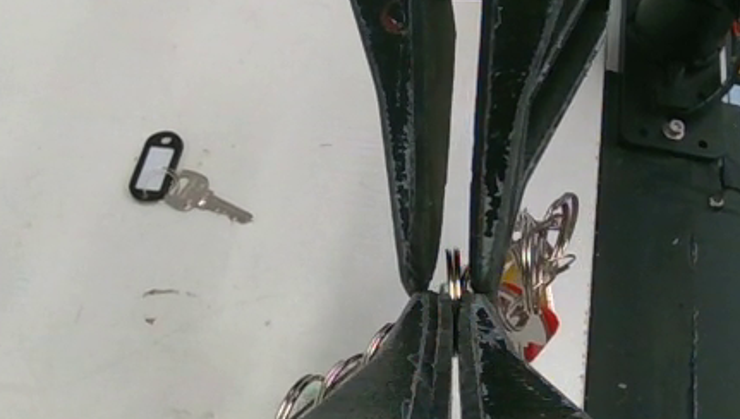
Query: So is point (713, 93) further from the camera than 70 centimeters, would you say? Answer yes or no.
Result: no
